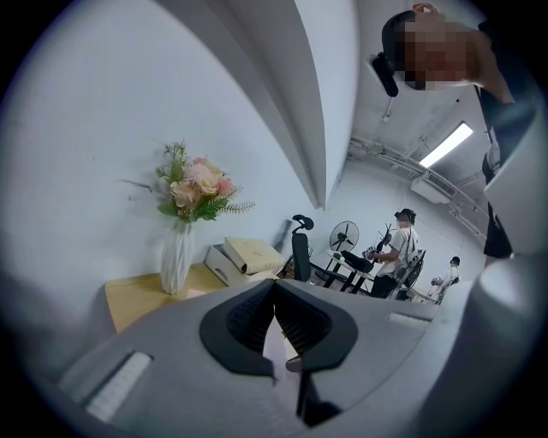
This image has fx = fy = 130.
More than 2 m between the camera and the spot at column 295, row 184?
No
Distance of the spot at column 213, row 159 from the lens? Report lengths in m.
About 0.338 m
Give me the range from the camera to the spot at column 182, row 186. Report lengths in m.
About 0.208 m
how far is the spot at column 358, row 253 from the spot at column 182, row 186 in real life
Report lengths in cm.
About 375.3 cm
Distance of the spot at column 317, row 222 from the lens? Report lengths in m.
About 3.450 m
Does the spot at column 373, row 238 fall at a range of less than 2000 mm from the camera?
No
